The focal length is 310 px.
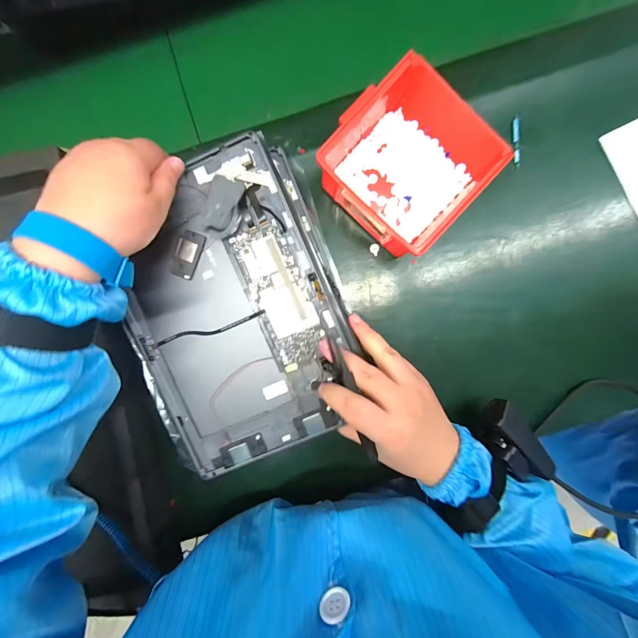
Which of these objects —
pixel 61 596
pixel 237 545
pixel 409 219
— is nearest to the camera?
pixel 61 596

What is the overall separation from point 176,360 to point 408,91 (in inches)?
12.75

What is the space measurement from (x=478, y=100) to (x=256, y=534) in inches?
18.07

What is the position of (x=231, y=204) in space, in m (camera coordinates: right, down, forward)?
(-0.072, -0.094, 0.256)

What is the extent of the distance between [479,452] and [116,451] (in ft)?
1.068

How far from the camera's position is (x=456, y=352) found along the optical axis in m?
0.354

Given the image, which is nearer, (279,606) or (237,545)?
(279,606)

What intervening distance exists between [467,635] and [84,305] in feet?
0.987

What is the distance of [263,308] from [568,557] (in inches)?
12.30

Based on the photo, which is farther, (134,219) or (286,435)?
(286,435)

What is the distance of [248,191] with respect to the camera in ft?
0.859

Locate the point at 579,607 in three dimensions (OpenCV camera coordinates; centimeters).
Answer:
(15.8, 17.5, 19.0)

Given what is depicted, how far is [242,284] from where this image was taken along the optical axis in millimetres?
269

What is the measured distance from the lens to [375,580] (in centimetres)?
21.2

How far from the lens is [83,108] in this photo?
0.358m

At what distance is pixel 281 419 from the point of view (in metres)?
0.280

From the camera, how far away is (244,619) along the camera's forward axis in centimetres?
18.5

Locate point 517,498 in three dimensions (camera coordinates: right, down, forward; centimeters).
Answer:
(16.3, 14.8, 25.7)

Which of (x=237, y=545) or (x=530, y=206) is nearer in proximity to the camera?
(x=237, y=545)

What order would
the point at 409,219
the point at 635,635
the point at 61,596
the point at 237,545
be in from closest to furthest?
the point at 635,635 → the point at 61,596 → the point at 237,545 → the point at 409,219

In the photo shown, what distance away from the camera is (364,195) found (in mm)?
312

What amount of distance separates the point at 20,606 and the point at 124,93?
0.448 m

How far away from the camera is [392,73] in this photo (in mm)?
249
